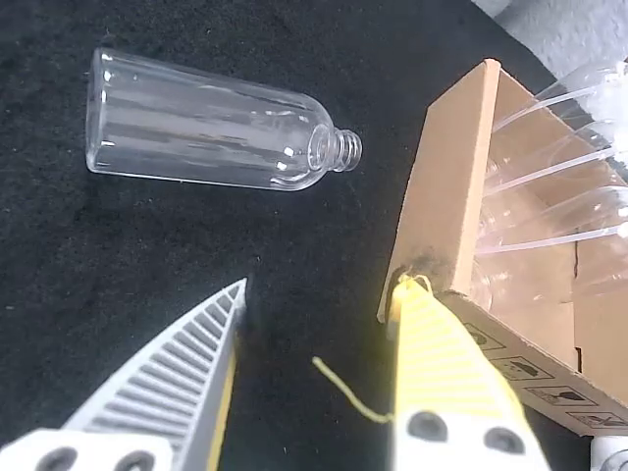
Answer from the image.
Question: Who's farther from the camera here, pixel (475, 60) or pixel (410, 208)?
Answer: pixel (475, 60)

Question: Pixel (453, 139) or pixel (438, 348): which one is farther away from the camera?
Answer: pixel (453, 139)

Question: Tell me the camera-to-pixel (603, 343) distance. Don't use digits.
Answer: two hundred sixty-five millimetres

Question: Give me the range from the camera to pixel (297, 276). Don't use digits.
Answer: one hundred ninety-six millimetres

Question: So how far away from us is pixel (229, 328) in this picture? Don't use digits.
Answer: one hundred eleven millimetres

